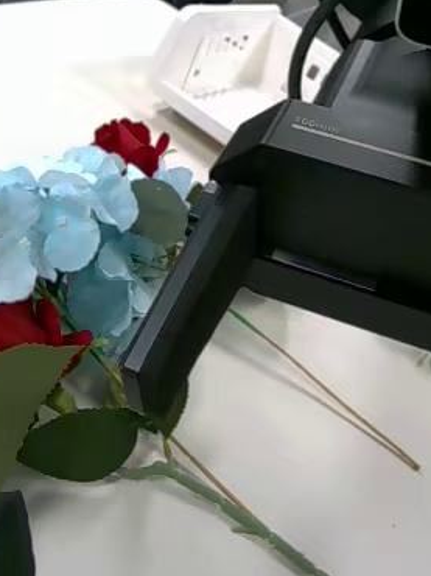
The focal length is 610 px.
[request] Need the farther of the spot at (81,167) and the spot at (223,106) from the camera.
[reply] spot at (223,106)
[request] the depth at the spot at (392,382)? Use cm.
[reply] 52.4
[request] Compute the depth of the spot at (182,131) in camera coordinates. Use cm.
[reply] 69.9
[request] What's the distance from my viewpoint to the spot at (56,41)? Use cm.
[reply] 73.7
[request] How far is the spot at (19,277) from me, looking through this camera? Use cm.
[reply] 32.5
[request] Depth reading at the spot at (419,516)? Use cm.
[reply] 43.1
